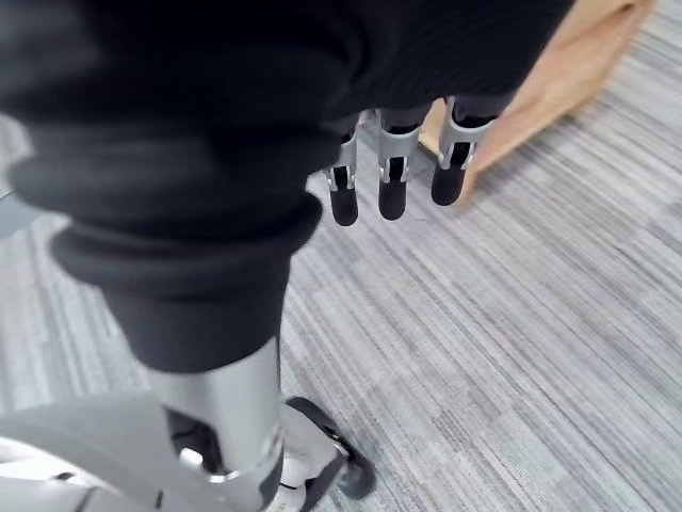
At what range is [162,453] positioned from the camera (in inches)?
5.98

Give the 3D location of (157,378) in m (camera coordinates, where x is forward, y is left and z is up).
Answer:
(0.090, 0.045, -0.028)

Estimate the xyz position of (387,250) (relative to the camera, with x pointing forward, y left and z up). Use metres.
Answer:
(0.679, -0.126, 0.045)

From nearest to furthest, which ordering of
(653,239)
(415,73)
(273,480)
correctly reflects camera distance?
1. (415,73)
2. (273,480)
3. (653,239)

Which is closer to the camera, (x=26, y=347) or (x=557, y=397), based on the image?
(x=557, y=397)

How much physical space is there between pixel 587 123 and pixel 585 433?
63.0 centimetres

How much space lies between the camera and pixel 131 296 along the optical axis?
68 millimetres

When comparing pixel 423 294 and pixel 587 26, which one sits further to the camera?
pixel 423 294

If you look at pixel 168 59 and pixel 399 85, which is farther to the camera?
pixel 399 85

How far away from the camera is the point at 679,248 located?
1.979 feet

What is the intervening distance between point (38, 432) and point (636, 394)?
2.431ft

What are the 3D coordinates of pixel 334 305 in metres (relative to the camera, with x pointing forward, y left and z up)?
(0.652, -0.018, -0.065)

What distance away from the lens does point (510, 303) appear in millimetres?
609

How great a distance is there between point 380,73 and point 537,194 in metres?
0.756

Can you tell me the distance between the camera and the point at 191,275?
6.6 centimetres

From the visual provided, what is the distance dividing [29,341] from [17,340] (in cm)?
3.3

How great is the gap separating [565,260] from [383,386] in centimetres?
41.1

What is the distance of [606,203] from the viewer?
2.155ft

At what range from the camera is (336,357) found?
612mm

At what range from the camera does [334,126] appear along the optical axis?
0.223ft

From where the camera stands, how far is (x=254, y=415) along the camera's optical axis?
0.112 meters

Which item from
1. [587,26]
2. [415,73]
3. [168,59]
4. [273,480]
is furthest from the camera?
[587,26]

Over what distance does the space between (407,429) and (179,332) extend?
567 mm
